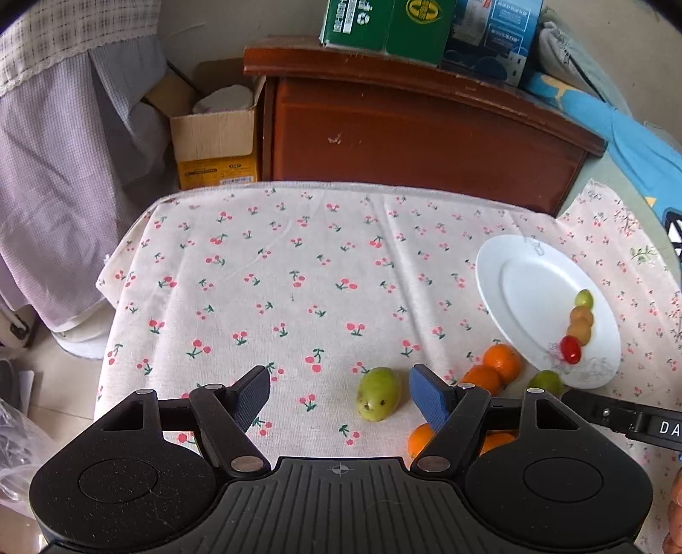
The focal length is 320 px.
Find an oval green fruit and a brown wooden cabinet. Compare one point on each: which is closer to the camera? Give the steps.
Oval green fruit: pixel (379, 393), depth ~ 18.4 cm
Brown wooden cabinet: pixel (405, 127), depth ~ 30.1 cm
Comparison: 18.4 < 30.1
Closer: oval green fruit
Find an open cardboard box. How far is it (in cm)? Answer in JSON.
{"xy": [212, 136], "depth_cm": 38.2}
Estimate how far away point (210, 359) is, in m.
0.202
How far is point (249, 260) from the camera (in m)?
0.269
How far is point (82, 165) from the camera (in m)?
0.279
